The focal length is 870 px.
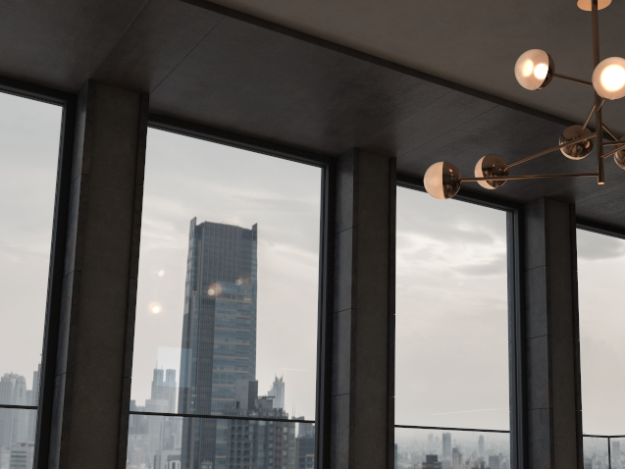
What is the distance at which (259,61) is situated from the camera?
17.1 ft

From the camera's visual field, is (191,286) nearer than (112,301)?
No

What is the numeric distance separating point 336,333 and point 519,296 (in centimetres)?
192

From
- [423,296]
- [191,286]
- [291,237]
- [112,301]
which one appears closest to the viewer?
[112,301]

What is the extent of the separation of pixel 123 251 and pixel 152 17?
4.68ft

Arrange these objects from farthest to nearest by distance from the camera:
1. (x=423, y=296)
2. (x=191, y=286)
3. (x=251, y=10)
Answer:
1. (x=423, y=296)
2. (x=191, y=286)
3. (x=251, y=10)

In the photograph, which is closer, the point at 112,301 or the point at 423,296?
the point at 112,301

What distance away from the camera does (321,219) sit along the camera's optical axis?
256 inches

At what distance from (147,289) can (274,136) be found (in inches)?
57.0

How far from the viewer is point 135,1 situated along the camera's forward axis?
15.2 feet

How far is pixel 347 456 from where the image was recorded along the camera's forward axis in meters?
5.82

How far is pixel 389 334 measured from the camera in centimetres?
622

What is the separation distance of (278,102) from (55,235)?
63.9 inches

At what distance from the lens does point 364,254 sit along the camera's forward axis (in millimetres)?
6288

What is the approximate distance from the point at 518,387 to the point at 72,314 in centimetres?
377

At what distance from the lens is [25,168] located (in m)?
5.51

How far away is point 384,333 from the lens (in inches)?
245

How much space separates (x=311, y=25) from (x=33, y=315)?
7.77 ft

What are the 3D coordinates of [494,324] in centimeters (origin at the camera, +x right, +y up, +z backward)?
(151, -75, -711)

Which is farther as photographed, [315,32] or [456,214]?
[456,214]

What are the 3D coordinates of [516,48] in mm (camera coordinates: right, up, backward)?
(1171, 1062, -5010)

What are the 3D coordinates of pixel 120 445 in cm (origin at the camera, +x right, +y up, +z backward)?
(-112, -124, -508)

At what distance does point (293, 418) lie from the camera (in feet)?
19.7
